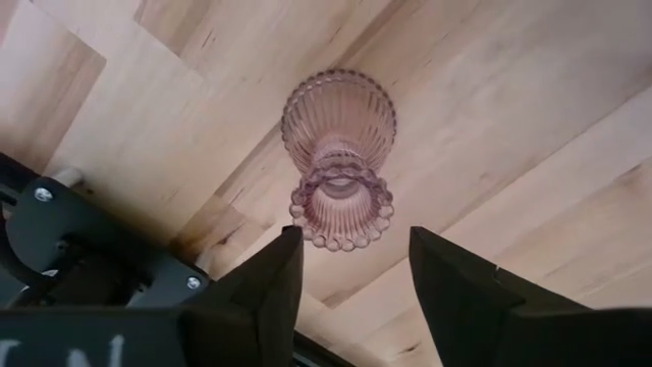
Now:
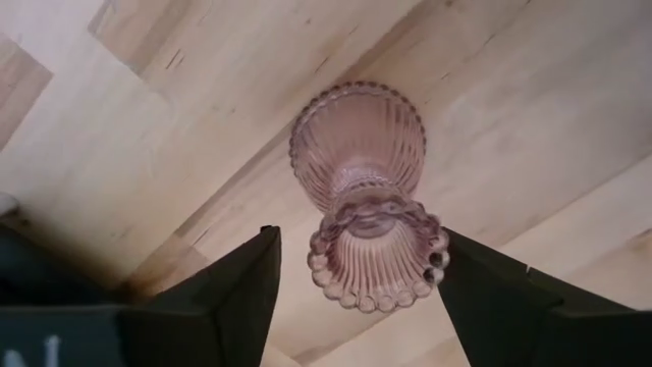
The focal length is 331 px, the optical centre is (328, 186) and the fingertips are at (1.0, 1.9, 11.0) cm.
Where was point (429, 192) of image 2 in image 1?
[434, 143]
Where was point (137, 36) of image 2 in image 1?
[174, 20]
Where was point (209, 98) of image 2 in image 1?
[238, 71]
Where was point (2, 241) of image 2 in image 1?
[77, 205]
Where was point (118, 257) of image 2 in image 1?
[169, 217]
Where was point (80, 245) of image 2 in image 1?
[136, 208]
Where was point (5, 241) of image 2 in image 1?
[76, 206]
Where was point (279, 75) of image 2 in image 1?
[297, 47]
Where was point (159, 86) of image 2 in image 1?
[195, 63]
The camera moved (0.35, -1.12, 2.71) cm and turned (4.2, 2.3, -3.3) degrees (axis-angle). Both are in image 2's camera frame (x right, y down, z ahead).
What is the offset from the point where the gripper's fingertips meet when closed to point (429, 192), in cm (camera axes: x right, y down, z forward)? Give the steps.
Same point in image 1: (434, 143)
Lens distortion: small
Without the rotation = (434, 143) rotated by (-4.2, -2.3, 3.3) degrees = (420, 174)
Disparity in y = 174 - 192 = -18 px
Pixels from centre = 174 - 186 = -12 px
Depth = (focal length * move down - pixels from centre * move ahead) / disparity = (331 * (-1.12) - (-12) * 2.71) / (-18) = (-370.72 - (-32.52)) / (-18) = -338.2 / (-18) = 18.8 cm
Right of the camera = (x - centre x) * depth / focal length = (429 - 328) * 18.8 / 331 = 5.7 cm
Down from the camera = (y - centre y) * depth / focal length = (192 - 186) * 18.8 / 331 = 0.3 cm
From the fingertips = (right, down, depth) - fingertips = (5.7, 0.3, 18.8) - (1.0, 1.9, 11.0) = (4.7, -1.6, 7.8) cm
Between the fingers? no
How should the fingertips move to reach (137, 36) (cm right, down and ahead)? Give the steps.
Same point in image 1: (174, 20)
Lens distortion: small
Without the rotation = (174, 20) rotated by (-4.2, -2.3, 3.3) degrees = (172, 38)
Disparity in x = 172 - 137 = 35 px
Pixels from centre = 172 - 328 = -156 px
Depth = (focal length * move right - pixels from centre * move ahead) / disparity = (331 * 0.35 - (-156) * 2.71) / 35 = (115.85 - (-422.76)) / 35 = 538.61 / 35 = 15.4 cm
Right of the camera ~ -9.0 cm
Down from the camera ~ -7.1 cm
From the fingertips = (right, down, depth) - fingertips = (-9.0, -7.1, 15.4) - (1.0, 1.9, 11.0) = (-10.0, -9.0, 4.4) cm
Between the fingers? no
